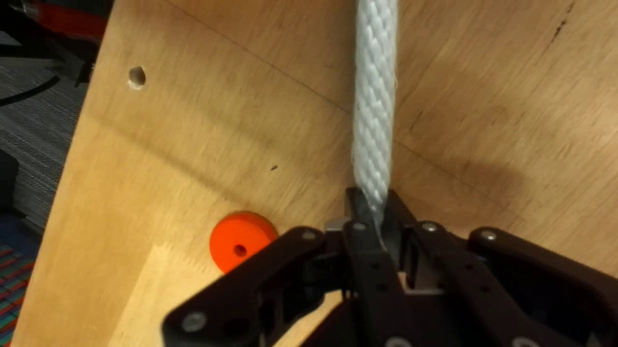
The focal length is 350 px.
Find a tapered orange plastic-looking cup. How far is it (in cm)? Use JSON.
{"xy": [243, 234], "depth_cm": 19.2}
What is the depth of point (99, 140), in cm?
20.1
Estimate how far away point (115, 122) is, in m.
0.195
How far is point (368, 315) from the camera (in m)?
0.076
